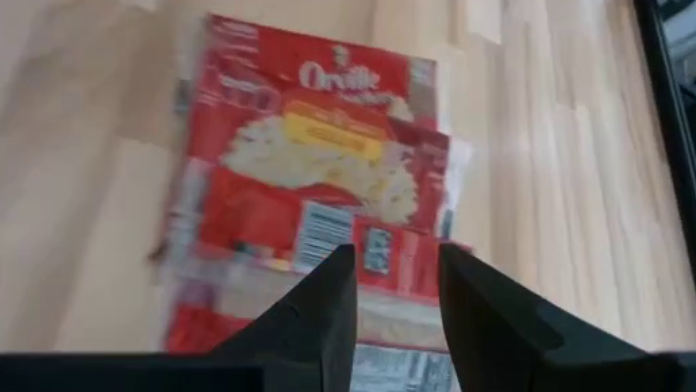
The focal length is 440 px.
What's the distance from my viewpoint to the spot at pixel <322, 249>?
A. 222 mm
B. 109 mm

A

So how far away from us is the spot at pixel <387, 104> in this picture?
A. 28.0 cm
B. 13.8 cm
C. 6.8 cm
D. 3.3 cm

A

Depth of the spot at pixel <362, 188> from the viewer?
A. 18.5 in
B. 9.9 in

B

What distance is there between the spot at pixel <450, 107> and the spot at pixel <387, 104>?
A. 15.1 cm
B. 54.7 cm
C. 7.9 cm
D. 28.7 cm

C

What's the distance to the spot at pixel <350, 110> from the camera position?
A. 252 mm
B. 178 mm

A

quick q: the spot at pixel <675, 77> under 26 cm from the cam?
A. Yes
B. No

B

